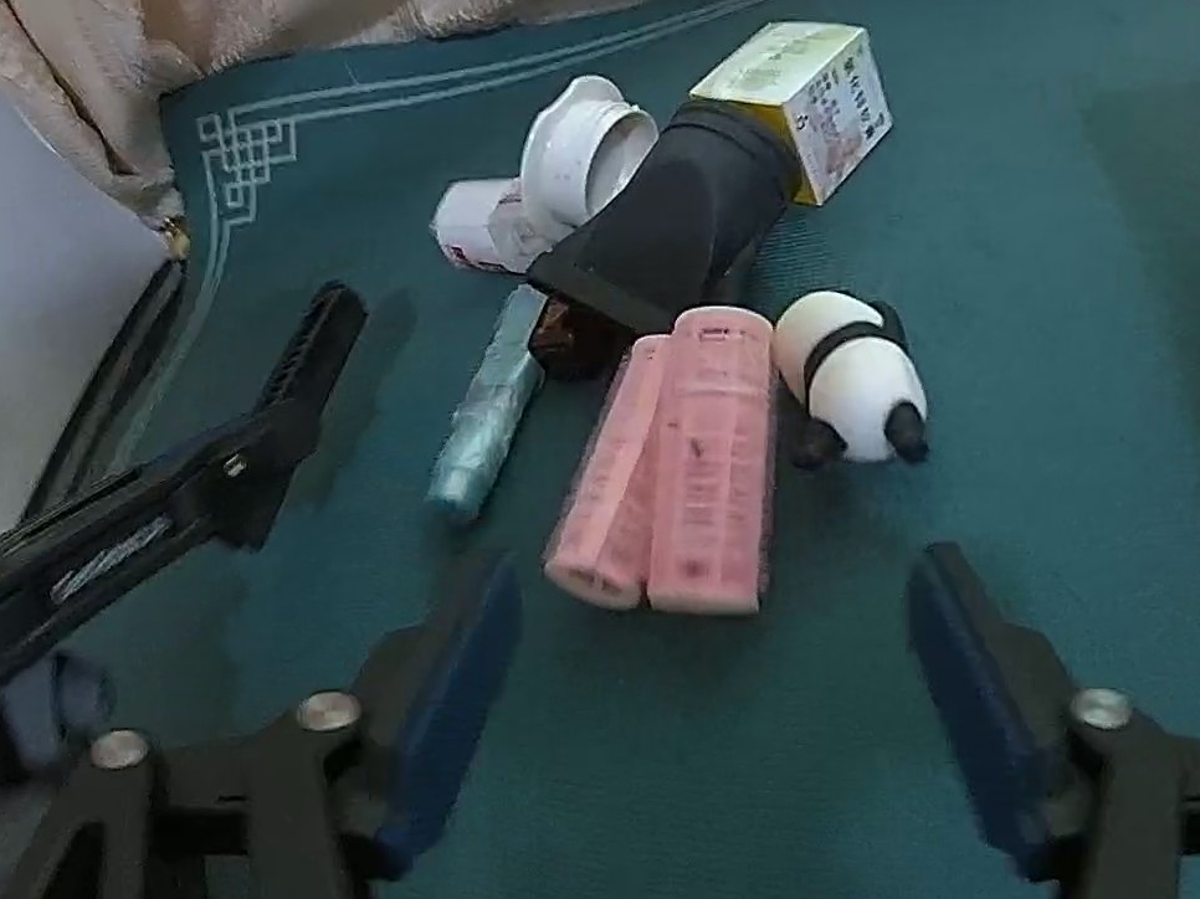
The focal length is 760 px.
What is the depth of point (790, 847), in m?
0.13
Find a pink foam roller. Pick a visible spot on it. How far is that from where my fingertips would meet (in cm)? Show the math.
Where the fingertips would meet: at (716, 570), depth ≈ 12.9 cm
Pink foam roller: at (716, 404), depth ≈ 17.5 cm
Forward = object depth - fingertip depth = 17.5 - 12.9 = 4.6 cm
Right of the fingertips ≈ 0.0 cm
Down from the fingertips ≈ -2.7 cm
Total distance = sqrt(forward^2 + right^2 + down^2) = sqrt(4.6^2 + 0.0^2 + (-2.7)^2) = 5.3 cm
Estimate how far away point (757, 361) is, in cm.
18.1
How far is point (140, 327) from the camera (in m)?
0.51
